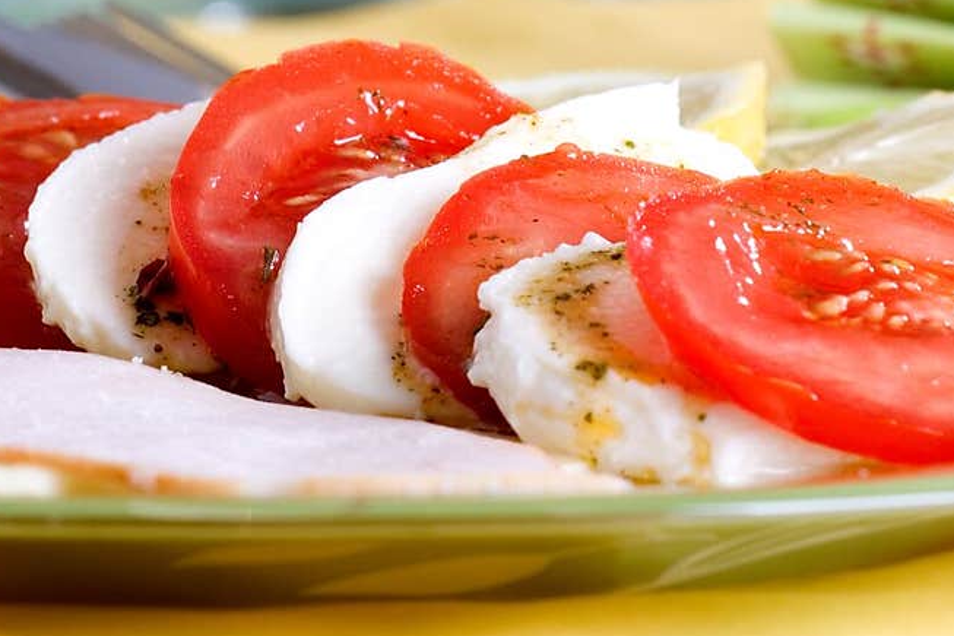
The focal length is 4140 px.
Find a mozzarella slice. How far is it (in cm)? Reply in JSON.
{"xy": [398, 212], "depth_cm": 46.8}
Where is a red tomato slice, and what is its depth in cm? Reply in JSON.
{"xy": [301, 168], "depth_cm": 47.7}
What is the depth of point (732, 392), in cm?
43.7
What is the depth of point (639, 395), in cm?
43.7
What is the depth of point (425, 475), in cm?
42.3
